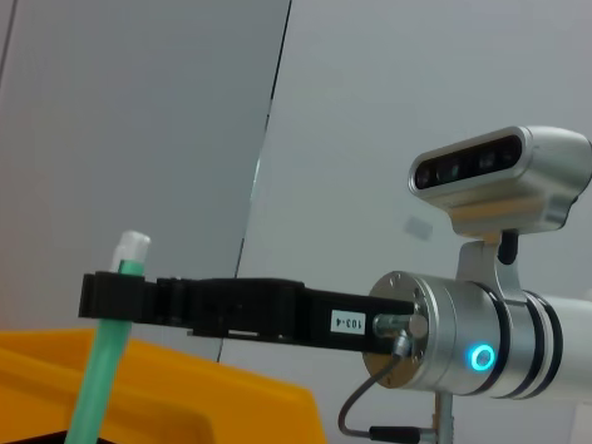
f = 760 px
3D dist the pen at (x=94, y=398) to the spot at pixel (x=408, y=201)	62 cm
depth reading for the pen at (x=94, y=398)	30 cm
depth margin the spot at pixel (x=419, y=205) over the spot at pixel (x=42, y=192)	29 cm
sensor-to-spot at pixel (x=304, y=8) distance	91 cm
line length the spot at pixel (x=304, y=8) to the spot at pixel (x=291, y=124)	14 cm
the spot at pixel (x=291, y=124) depth (from camera)	90 cm
the spot at pixel (x=591, y=95) depth	85 cm
the spot at pixel (x=408, y=201) distance from viewpoint	88 cm
